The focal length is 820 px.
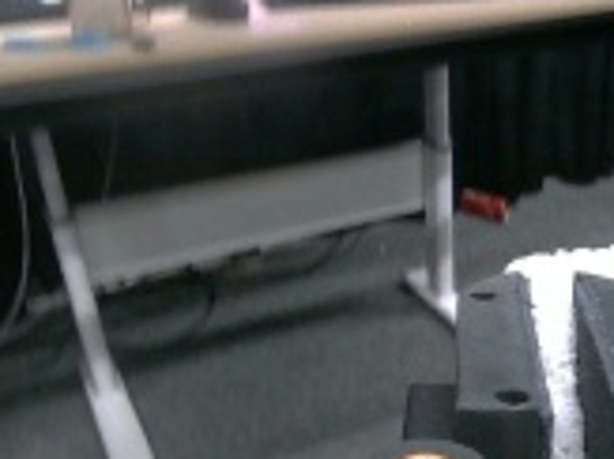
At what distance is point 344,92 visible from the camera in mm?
2017

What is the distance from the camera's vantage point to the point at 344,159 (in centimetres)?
171.6

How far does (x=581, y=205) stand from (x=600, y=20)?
132.8cm

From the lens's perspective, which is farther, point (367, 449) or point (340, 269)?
point (340, 269)

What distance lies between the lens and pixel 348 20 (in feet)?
3.84

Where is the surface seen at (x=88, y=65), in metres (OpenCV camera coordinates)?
(-0.240, -0.183, 1.010)

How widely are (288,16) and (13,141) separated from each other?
847 millimetres

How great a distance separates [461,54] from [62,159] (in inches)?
39.94

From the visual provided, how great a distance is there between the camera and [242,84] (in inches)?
37.57

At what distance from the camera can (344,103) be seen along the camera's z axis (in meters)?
2.02

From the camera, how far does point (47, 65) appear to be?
1012mm

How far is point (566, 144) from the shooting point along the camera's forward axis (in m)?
2.42

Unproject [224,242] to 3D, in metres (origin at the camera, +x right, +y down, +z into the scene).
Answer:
(-0.154, 0.029, 1.670)

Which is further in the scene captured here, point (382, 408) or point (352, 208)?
point (352, 208)

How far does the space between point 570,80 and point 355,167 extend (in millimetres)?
959

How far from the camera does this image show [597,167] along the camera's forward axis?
2.51 metres

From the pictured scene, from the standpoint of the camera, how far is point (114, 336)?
1888 millimetres

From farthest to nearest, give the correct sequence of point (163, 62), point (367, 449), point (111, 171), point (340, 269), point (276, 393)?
point (340, 269), point (111, 171), point (276, 393), point (367, 449), point (163, 62)

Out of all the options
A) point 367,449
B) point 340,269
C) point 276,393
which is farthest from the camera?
point 340,269

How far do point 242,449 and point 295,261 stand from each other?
28.17 inches

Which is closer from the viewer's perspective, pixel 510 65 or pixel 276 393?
pixel 276 393

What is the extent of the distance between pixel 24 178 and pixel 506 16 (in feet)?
3.67

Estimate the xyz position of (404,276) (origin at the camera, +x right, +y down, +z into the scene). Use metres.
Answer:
(0.238, 0.113, 1.963)
